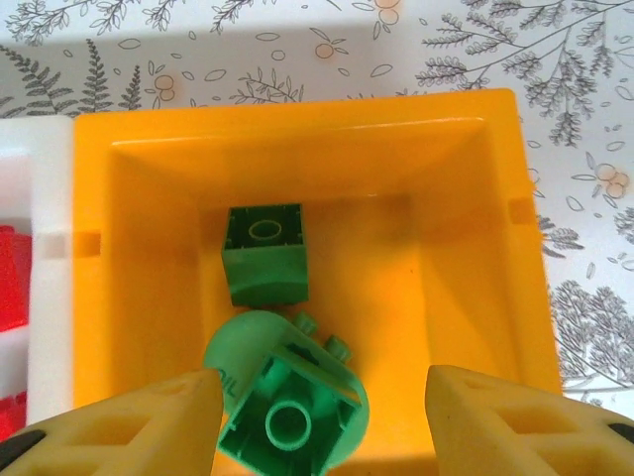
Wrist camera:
Question: How far ahead of the fingertips is the small green plastic lego brick at column 287, row 407, measured along the gripper's pointing direction?
Answer: About 0.5 in.

Question: How far ahead of the fingertips is the orange-yellow plastic bin at column 475, row 198, measured along the gripper's pointing direction?
Answer: About 1.5 in.

Question: camera view, up or down, to get the fingers pointed at the orange-yellow plastic bin at column 475, row 198
Answer: Up.

Question: Which side would I find the small green plastic lego brick at column 287, row 407 on relative to my fingers, left or right?
Answer: Left.

Question: To aim straight at the small green plastic lego brick at column 287, row 407, how far up or down in the gripper's frame should the gripper travel?
Answer: 0.9 in down.

Question: How far apart sideways are the gripper tips and the orange-yellow plastic bin at column 475, row 198, and in what direction?
Answer: 1.8 in right.

